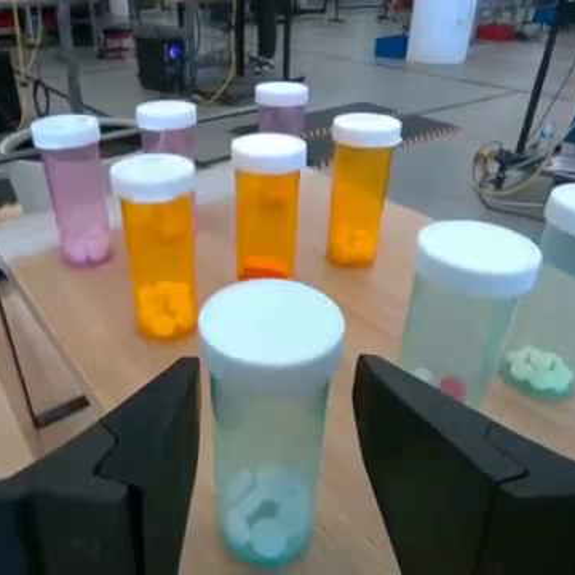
- How far ahead along the tool axis is the white cap at (476, 257) from the TCP (inches)?
- Roughly 0.5 inches.
- Tell me the distance from the viewpoint to the small teal bottle at (272, 321). Use inches.
- Roughly 3.6 inches.
- Would the tool's pointing direction hit within 0.8 inches of the white cap at (476, 257)?
- Nope.
- Find the left/right offset of the small teal bottle at (272, 321) relative to the tips of the gripper. Use inches.
- Left 0.1 inches.
